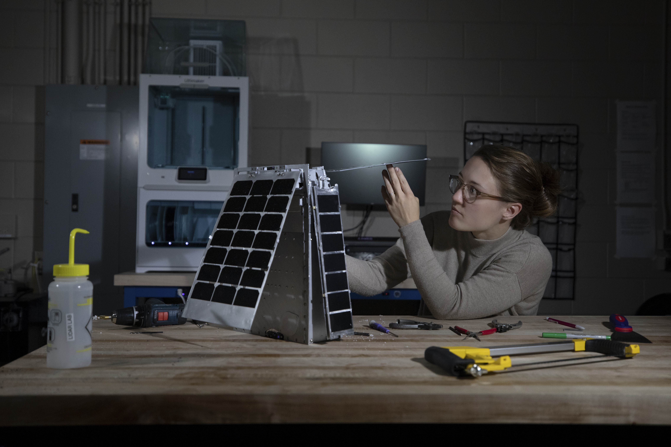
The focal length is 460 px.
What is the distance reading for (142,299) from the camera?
2115 millimetres

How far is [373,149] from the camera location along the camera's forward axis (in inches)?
105

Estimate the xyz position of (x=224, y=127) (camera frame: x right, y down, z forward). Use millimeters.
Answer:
(-570, -495, 2387)

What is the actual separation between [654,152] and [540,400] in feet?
9.57

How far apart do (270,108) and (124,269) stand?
1240 mm

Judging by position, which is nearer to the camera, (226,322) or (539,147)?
(226,322)

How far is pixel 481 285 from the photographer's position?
1.21m

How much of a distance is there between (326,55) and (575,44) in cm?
155

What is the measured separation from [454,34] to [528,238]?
190cm

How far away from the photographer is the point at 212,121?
238 cm

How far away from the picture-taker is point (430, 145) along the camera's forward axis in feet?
9.34

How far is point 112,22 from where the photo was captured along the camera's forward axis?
273 cm

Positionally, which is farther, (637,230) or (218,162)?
(637,230)

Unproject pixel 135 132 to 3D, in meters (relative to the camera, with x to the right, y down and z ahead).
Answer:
(-1.08, -0.50, 2.51)

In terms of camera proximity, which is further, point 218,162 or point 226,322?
point 218,162

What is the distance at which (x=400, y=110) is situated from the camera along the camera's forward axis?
9.32 ft

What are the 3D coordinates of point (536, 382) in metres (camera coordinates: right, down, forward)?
(0.29, 0.23, 0.66)

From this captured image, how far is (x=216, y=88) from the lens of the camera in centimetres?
225

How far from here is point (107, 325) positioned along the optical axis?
1.03m

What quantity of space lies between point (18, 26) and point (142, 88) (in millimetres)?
1161

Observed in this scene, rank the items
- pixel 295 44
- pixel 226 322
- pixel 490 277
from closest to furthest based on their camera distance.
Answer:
pixel 226 322 → pixel 490 277 → pixel 295 44

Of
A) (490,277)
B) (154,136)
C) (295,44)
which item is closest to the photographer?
(490,277)

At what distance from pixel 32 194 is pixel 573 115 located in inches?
130
